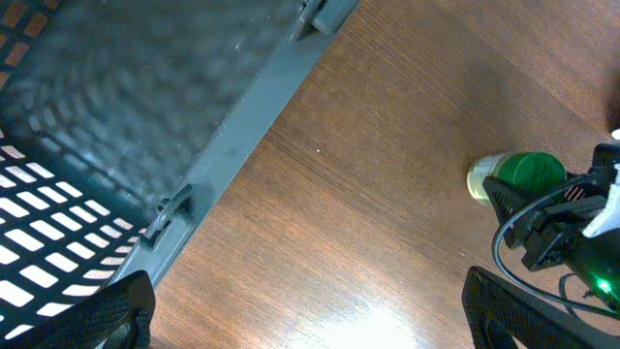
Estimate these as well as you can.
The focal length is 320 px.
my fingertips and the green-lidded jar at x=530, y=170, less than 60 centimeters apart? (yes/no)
yes
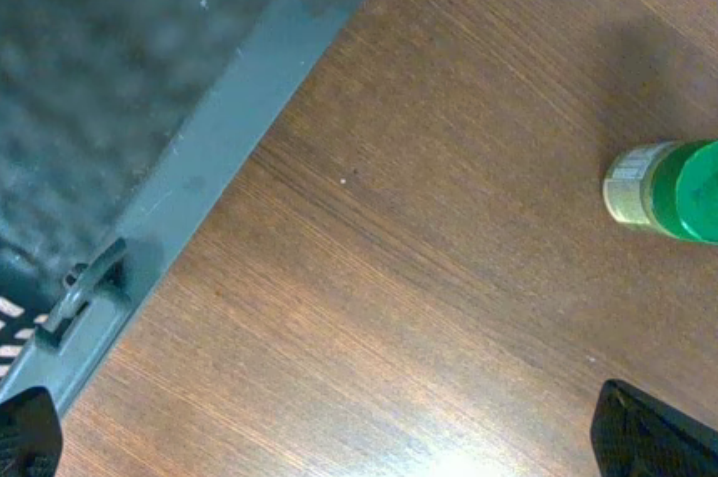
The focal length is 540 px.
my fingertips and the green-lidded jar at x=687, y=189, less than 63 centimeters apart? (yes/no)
yes
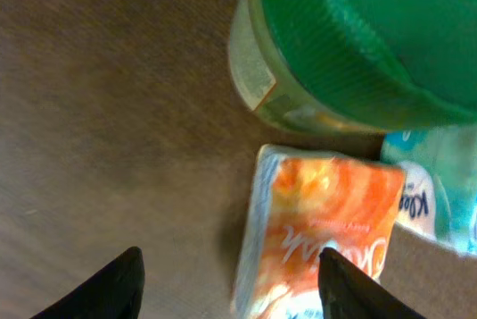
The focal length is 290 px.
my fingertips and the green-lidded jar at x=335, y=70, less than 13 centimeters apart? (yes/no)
yes
